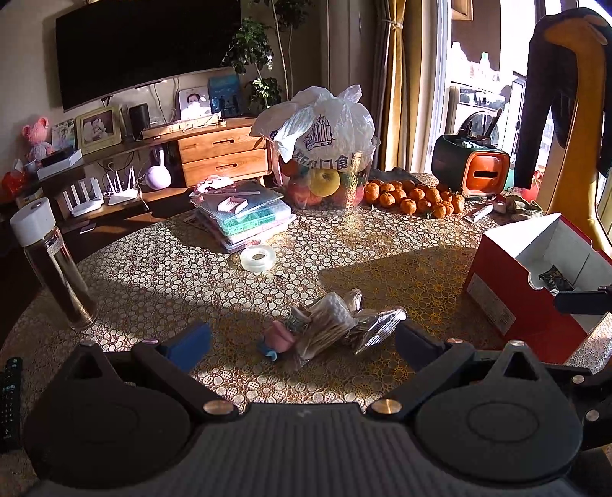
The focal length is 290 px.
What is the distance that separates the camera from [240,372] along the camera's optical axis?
0.311 meters

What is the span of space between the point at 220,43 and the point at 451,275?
1.738 meters

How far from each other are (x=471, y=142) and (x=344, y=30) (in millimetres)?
1214

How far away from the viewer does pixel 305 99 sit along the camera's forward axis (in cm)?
50.3

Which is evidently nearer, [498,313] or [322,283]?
[498,313]

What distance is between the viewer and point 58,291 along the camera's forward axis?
30.0 cm

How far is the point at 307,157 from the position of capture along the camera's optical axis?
0.508 meters

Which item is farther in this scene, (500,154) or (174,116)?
(174,116)

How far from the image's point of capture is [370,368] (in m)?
0.311

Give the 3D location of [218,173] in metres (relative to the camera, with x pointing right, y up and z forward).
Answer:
(-0.492, 0.474, 1.574)

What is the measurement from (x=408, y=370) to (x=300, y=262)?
9.75 inches

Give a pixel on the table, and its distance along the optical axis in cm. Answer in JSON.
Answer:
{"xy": [153, 275], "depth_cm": 45.3}

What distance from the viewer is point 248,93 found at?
1580 millimetres

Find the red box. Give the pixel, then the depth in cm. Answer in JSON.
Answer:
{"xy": [512, 305], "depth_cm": 30.0}

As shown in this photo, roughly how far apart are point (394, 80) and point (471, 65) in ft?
2.273

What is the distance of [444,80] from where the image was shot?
4.313 ft

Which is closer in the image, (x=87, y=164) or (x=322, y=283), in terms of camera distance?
(x=322, y=283)

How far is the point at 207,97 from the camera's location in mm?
1585

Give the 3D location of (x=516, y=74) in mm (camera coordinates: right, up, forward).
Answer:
(1786, 1510, 1517)
